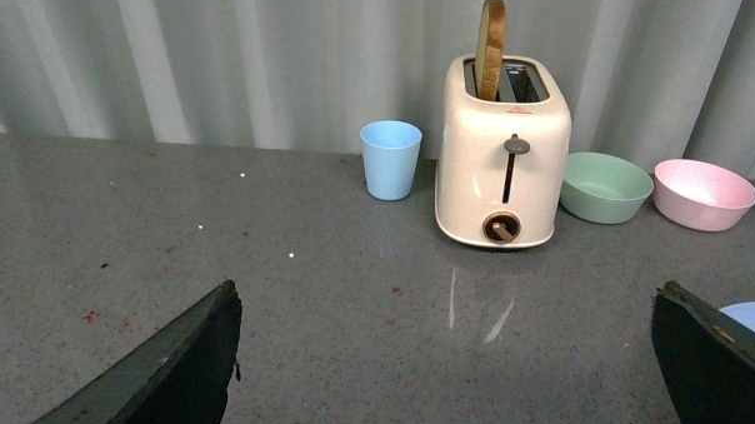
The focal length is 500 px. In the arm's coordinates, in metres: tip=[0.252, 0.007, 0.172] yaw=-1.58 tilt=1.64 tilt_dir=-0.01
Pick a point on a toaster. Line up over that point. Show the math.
Toaster: pixel (504, 153)
Where the gripper would land: below the picture
Offset right in the picture ≈ 0.097 m
Offset up in the picture ≈ 0.371 m
Picture right, in the arm's axes = (cos(yaw), sin(yaw)) = (cos(-1.58), sin(-1.58)) = (-0.009, -1.000)
Picture up, in the arm's axes = (-sin(yaw), cos(yaw)) = (1.000, -0.009)
Move = offset right × picture right + offset up × picture up = 0.097 × (-0.009, -1.000) + 0.371 × (1.000, -0.009) = (0.370, -0.100) m
New position = tip + move = (0.252, 0.007) + (0.370, -0.100) = (0.622, -0.093) m
Distance to move = √(0.370² + (-0.100)²) = 0.383 m
Lined up before the move (within 0.02 m)? 0.383 ≥ 0.02, so no
